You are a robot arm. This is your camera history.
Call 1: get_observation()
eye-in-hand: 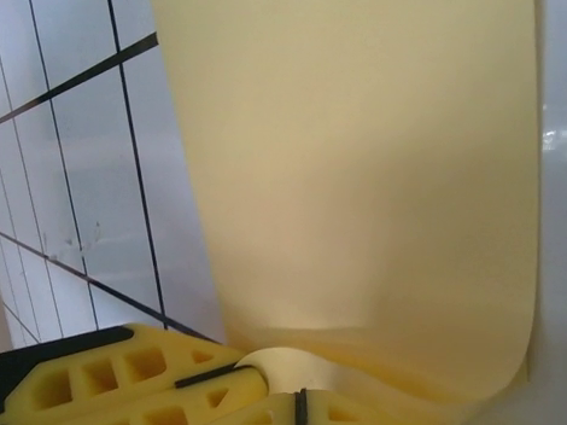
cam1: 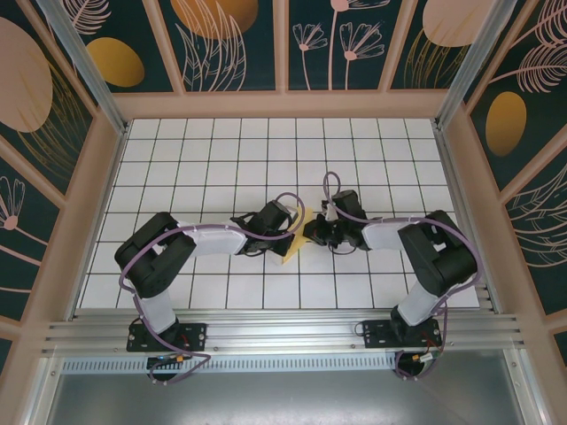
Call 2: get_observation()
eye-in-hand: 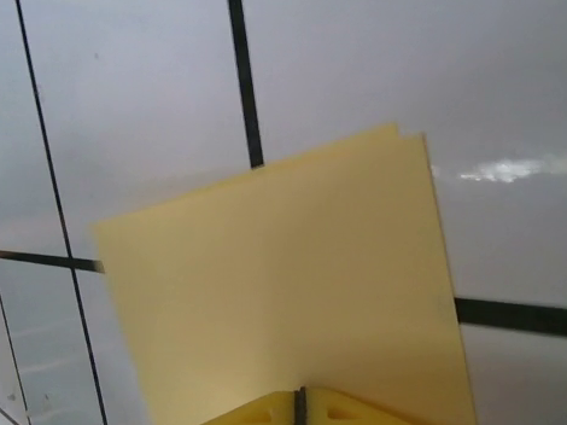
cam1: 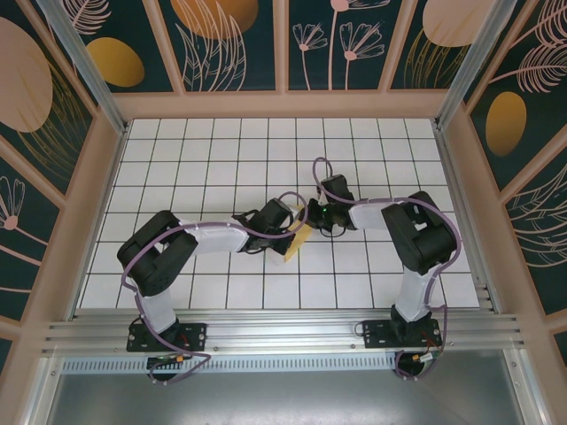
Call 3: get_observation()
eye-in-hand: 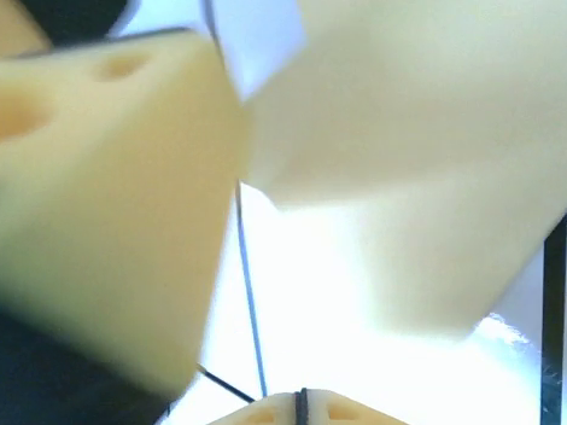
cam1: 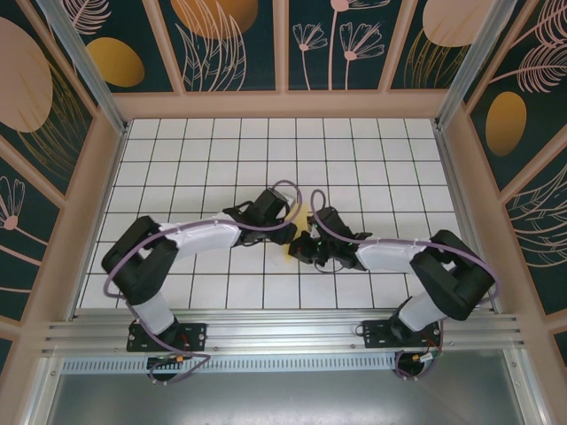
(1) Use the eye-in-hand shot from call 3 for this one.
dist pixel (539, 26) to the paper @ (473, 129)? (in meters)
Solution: 0.020 m
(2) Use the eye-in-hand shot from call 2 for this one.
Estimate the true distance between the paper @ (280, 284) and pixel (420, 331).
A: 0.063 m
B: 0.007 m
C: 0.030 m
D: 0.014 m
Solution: C
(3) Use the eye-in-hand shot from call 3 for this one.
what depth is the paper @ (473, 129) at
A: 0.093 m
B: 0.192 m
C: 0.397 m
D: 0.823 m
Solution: A
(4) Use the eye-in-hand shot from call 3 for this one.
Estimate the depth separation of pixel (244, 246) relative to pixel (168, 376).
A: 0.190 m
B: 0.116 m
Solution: B
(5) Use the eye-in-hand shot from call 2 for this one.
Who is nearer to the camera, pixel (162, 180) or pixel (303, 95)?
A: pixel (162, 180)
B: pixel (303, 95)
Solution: B
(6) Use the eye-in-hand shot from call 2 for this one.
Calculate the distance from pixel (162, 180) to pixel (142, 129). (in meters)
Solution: 0.014 m
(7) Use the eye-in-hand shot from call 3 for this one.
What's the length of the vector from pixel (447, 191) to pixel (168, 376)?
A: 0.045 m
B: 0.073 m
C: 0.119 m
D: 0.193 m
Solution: B
